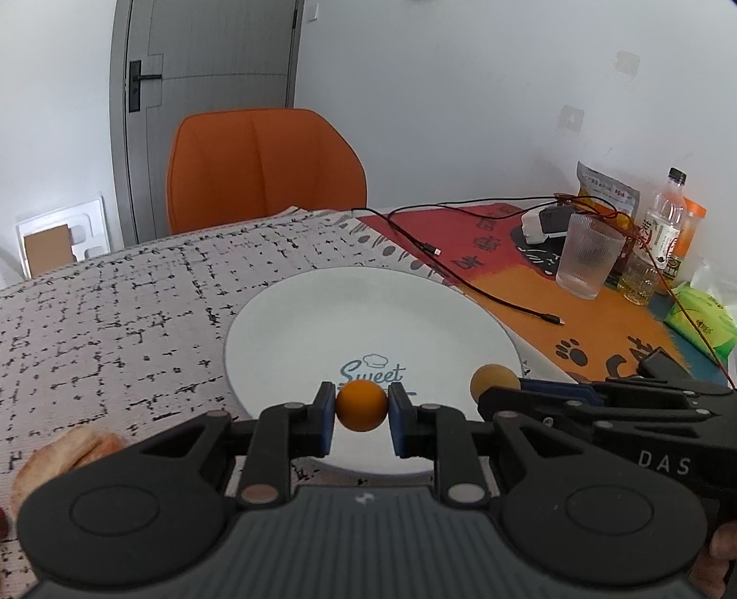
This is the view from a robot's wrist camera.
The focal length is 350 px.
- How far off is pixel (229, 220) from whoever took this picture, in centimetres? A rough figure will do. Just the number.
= 67
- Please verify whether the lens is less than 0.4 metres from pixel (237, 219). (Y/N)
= N
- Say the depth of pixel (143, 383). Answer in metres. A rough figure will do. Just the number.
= 0.22
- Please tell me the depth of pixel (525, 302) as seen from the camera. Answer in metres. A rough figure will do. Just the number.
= 0.40
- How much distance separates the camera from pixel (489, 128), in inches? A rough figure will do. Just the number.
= 32
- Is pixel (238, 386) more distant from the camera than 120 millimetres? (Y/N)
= Y
